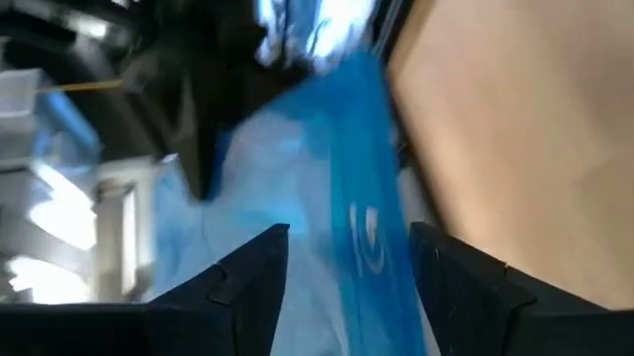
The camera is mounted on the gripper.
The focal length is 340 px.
Camera-wise, point <495, 322> or point <540, 56>, which is closer?
[A] point <540, 56>
[B] point <495, 322>
[B]
How far do you reckon point <507, 49> is from point <229, 263>?
[A] 166.9 centimetres
[B] 78.5 centimetres
[C] 36.9 centimetres
[D] 354.8 centimetres
[C]
depth from camera for point <563, 204>
[A] 30.3 centimetres
[B] 48.5 centimetres
[A]
Report the depth value at point <511, 227>.
[A] 37.1 centimetres
[B] 21.2 centimetres
[A]
